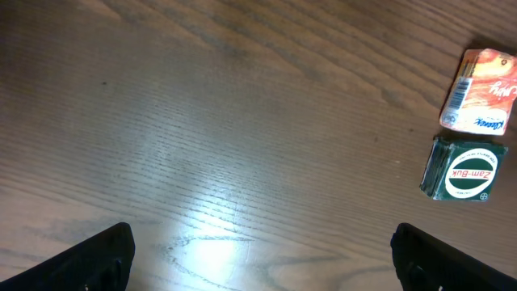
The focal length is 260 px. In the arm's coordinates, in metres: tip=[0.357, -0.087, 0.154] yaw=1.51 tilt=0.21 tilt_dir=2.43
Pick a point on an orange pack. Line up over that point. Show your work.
Orange pack: at (477, 110)
Going straight down, the gripper lands at: (237, 132)
Error right in the picture ≈ 0.220 m
Error up in the picture ≈ 0.026 m
Picture right, in the arm's axes = (cos(yaw), sin(yaw)) = (cos(1.51), sin(1.51)) = (0.061, 0.998)
Picture up, in the arm's axes = (-sin(yaw), cos(yaw)) = (-0.998, 0.061)
Move = error right × picture right + error up × picture up = 0.220 × (0.061, 0.998) + 0.026 × (-0.998, 0.061) = (-0.013, 0.221) m
New position = tip + move = (0.357, -0.087) + (-0.013, 0.221) = (0.344, 0.134) m
Distance to move = √((-0.013)² + 0.221²) = 0.221 m
Already lined up (within 0.02 m)? 0.221 ≥ 0.02, so no
